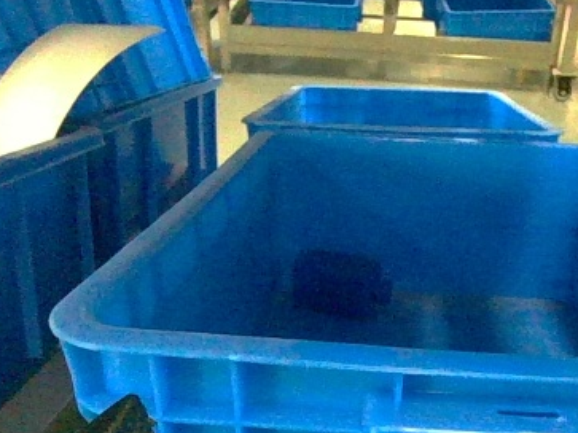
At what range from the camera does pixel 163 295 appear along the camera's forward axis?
300 mm

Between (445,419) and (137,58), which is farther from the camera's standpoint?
(137,58)

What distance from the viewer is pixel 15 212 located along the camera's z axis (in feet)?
1.572

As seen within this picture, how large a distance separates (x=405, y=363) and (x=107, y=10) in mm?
623

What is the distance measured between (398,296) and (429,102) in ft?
1.536

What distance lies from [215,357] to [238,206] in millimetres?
266

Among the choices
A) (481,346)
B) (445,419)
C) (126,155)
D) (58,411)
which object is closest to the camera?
(445,419)

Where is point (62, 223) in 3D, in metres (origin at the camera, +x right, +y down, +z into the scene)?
(-0.182, 0.008, 0.553)

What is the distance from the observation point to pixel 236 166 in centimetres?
47.3

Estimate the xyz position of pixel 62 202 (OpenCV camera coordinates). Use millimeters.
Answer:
(-181, -9, 551)

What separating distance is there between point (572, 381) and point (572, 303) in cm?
43.1

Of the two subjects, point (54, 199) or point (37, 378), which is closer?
point (37, 378)

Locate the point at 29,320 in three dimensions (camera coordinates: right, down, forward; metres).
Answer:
(-0.191, 0.079, 0.500)

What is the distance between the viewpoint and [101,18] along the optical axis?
69.5cm

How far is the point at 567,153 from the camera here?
559 millimetres

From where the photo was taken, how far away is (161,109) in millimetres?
778

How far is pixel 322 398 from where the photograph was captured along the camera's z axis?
206 mm

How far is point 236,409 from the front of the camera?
0.667ft

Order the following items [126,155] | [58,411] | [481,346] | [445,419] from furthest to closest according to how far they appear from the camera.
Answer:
[126,155], [481,346], [58,411], [445,419]

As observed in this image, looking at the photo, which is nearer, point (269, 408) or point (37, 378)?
point (269, 408)

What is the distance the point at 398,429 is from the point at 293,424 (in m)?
0.034

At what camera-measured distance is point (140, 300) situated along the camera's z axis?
27.2 cm

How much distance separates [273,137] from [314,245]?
4.32 inches
